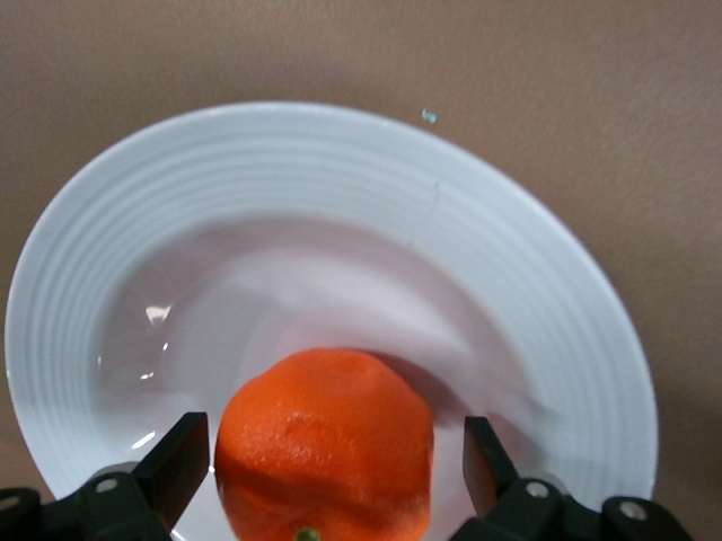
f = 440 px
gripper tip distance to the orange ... 0.052 m.
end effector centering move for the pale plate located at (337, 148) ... 0.004 m right, 0.099 m up.
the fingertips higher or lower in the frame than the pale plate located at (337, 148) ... Lower.
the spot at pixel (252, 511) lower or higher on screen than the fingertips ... Lower.
